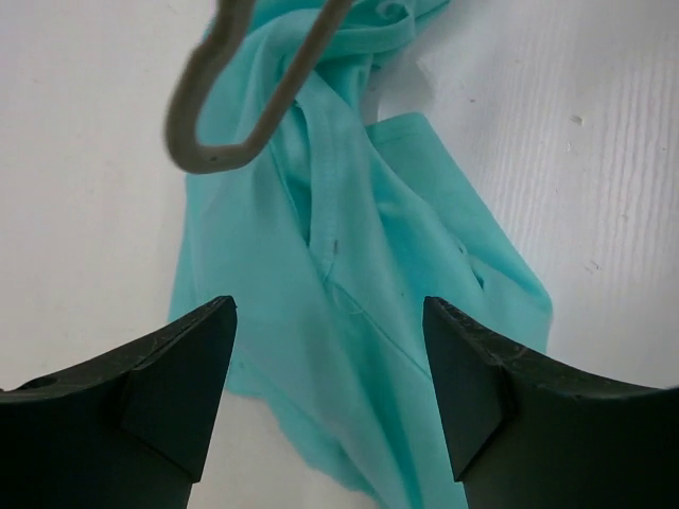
**Compute the distance from the fingertips to the teal t-shirt seen at <352, 222>.**
0.069m

